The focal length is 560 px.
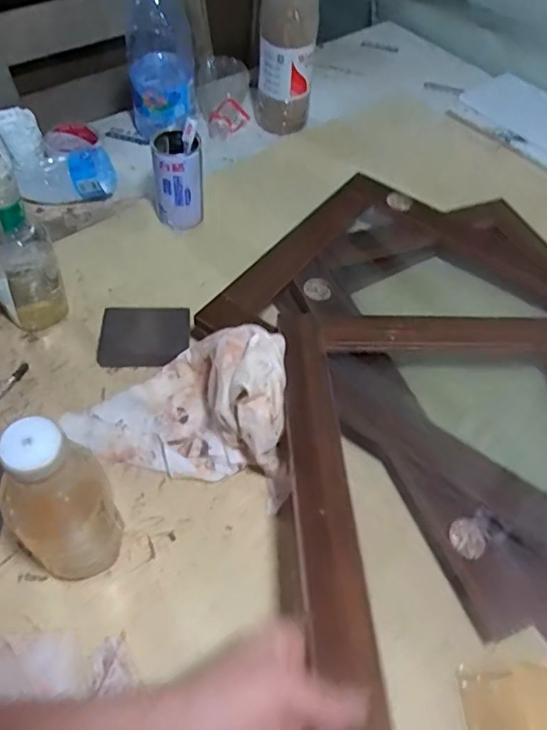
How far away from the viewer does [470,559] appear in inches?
20.04

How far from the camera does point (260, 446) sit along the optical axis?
1.736ft

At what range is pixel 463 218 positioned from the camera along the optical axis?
0.765 m

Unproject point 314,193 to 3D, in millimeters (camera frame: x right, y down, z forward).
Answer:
(59, -251, 819)

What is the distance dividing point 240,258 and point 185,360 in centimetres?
18.5

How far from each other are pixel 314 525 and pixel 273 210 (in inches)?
19.29

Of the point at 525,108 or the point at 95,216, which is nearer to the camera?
the point at 95,216

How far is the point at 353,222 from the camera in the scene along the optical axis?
0.743 m

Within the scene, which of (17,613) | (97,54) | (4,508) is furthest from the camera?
(97,54)

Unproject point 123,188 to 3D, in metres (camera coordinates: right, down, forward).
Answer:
(-0.229, -0.269, 0.850)

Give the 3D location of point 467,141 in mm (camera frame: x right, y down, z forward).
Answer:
(317, -365, 915)

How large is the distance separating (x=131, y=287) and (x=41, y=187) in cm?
22.8

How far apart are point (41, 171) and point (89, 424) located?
41.2 centimetres

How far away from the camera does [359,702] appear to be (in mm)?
342

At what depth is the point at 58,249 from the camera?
73.5 cm

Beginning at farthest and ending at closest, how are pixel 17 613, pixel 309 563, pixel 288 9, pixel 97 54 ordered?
1. pixel 97 54
2. pixel 288 9
3. pixel 17 613
4. pixel 309 563

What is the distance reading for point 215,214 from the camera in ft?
2.579

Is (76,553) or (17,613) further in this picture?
(17,613)

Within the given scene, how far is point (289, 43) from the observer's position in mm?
831

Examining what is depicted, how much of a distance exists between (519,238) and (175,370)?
19.21 inches

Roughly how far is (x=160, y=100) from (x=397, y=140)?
0.381 meters

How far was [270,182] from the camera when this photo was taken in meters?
0.821

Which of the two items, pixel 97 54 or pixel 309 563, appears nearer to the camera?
pixel 309 563
